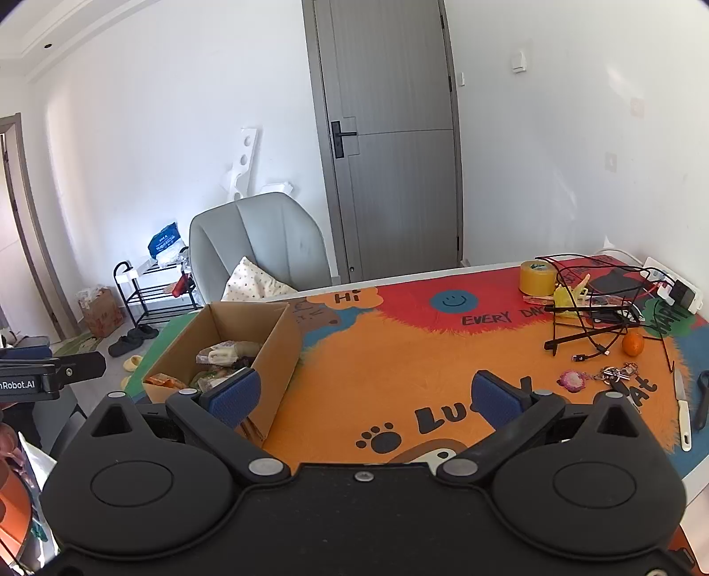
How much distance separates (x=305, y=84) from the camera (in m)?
1.636

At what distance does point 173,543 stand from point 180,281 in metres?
2.244

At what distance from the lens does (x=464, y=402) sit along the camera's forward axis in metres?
0.397

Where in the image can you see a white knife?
(683, 412)

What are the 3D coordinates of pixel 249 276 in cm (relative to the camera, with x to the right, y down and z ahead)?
(-36.5, -5.0, 100.9)

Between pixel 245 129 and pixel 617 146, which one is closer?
pixel 617 146

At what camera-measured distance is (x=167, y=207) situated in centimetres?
187.5

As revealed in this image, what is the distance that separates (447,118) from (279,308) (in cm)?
182.0

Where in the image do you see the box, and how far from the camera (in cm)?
(275, 350), 41.5 cm

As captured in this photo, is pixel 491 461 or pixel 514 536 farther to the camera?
pixel 491 461

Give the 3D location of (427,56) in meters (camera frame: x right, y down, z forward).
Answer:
(0.378, -1.421, 1.599)

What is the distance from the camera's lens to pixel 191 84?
1533 mm

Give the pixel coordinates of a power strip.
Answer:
[653,275]

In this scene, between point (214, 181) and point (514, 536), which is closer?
point (514, 536)

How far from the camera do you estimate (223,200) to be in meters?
1.907

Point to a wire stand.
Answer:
(594, 315)

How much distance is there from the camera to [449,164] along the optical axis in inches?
76.01

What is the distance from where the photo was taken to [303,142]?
5.899ft

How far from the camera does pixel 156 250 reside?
1838 mm

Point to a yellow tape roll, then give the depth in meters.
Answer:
(537, 277), 0.580 meters

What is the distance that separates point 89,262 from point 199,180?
1.258 m

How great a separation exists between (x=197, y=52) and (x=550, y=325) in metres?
2.236
